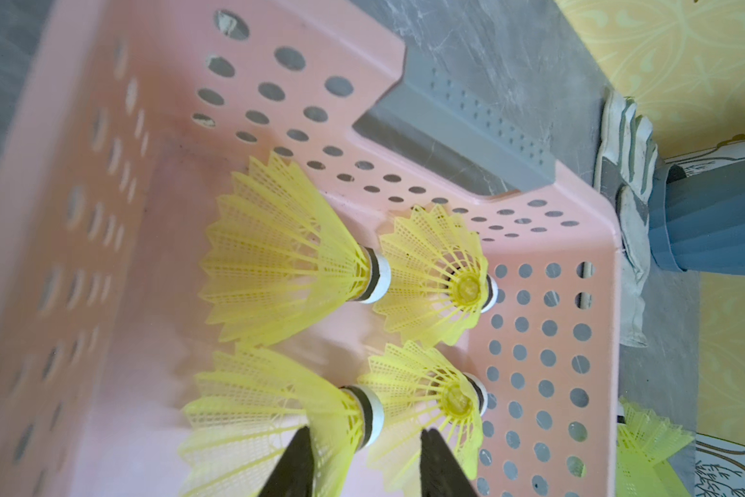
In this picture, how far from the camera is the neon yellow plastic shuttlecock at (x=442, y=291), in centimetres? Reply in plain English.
The neon yellow plastic shuttlecock at (x=442, y=291) appears at a camera distance of 17.2 cm.
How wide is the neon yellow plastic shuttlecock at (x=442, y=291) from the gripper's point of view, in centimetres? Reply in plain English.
To fit around the neon yellow plastic shuttlecock at (x=442, y=291), the fingers should spread 6.4 cm.
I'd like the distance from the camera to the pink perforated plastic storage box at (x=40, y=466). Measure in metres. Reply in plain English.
Measured from the camera, the pink perforated plastic storage box at (x=40, y=466) is 0.077 m away.
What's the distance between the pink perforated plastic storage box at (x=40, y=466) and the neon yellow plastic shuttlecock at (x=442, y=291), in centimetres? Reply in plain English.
The segment joining the pink perforated plastic storage box at (x=40, y=466) and the neon yellow plastic shuttlecock at (x=442, y=291) has a length of 15.6 cm.
